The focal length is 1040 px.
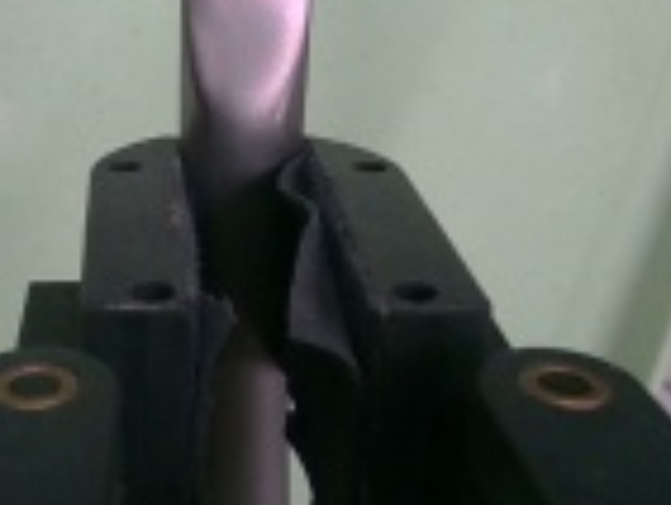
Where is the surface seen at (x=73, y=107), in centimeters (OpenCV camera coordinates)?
(-4.3, -2.4, 16.7)

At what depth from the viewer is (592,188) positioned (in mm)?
213

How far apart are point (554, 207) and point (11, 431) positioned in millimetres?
154

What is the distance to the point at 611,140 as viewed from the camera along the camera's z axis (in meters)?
0.218

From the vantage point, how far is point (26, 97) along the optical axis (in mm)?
163

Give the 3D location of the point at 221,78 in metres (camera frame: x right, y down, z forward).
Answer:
(-0.011, -0.017, 0.099)

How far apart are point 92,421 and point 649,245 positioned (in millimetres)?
164

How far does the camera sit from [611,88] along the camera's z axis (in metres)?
0.221

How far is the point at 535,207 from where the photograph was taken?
20.5 centimetres

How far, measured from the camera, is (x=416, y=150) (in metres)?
0.196

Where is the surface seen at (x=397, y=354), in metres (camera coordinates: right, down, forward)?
(0.004, 0.008, 0.081)

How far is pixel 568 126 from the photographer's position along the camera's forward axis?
0.701 feet

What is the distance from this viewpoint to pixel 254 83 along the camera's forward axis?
0.100 m

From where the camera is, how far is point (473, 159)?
0.659 ft
